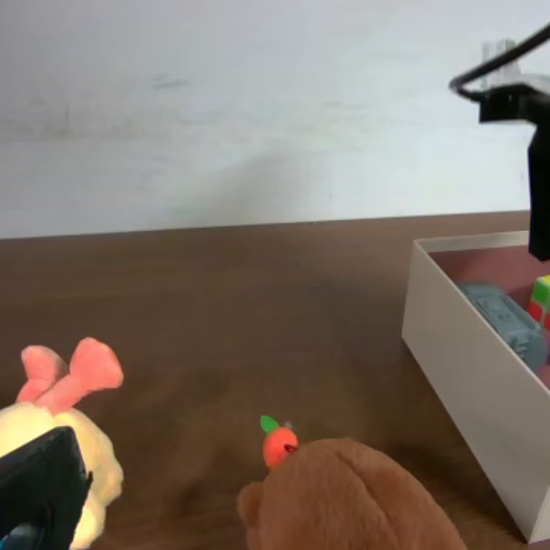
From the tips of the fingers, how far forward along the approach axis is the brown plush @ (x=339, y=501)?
Roughly 2.4 in.
